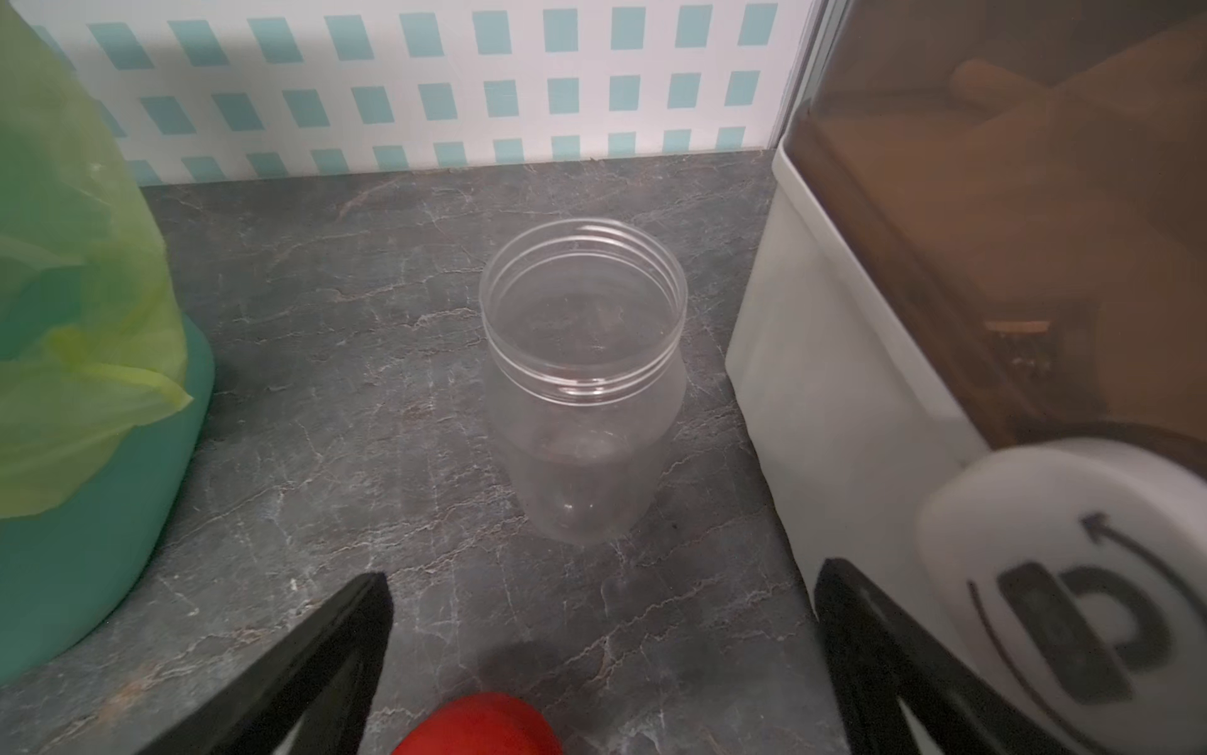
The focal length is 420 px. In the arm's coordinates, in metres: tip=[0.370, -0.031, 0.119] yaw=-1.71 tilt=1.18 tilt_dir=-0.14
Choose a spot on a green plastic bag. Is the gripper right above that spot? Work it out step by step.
Green plastic bag: at (94, 357)
Going straight down, the gripper lands at: (594, 677)
Offset right in the picture ≈ -0.191 m
Offset up in the picture ≈ 0.078 m
Picture right, in the arm's axes = (cos(yaw), sin(yaw)) = (cos(-1.71), sin(-1.71)) = (-0.139, -0.990)
Picture up, in the arm's axes = (-sin(yaw), cos(yaw)) = (0.990, -0.139)
Move = offset right * picture right + offset up * picture up = -0.191 * (-0.139, -0.990) + 0.078 * (0.990, -0.139) = (0.104, 0.178) m
Goal = tip + move = (0.370, -0.031) + (0.104, 0.178) = (0.474, 0.147) m
Length of the move = sqrt(0.104^2 + 0.178^2) = 0.206 m
Lined up (within 0.02 m)? 0.206 >= 0.02, so no
